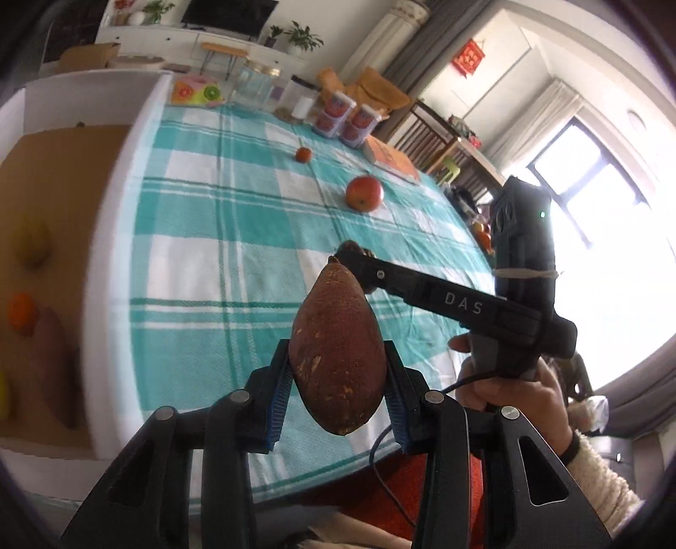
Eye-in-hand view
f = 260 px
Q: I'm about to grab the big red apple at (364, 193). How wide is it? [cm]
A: 6.7 centimeters
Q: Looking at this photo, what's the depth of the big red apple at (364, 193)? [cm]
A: 42.8 centimeters
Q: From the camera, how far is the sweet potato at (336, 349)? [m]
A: 0.097 meters
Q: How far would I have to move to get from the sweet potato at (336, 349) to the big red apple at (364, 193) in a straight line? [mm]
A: 377 millimeters
